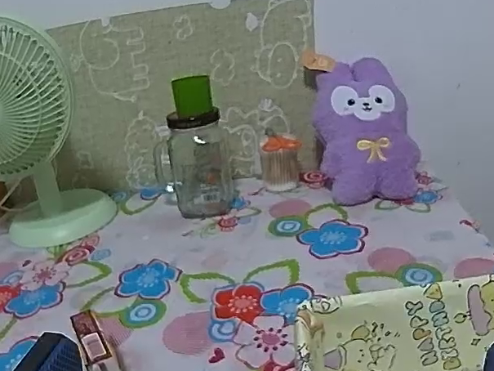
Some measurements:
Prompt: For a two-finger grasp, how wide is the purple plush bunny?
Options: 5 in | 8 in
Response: 5 in

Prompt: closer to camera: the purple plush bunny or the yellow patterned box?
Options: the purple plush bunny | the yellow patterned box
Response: the yellow patterned box

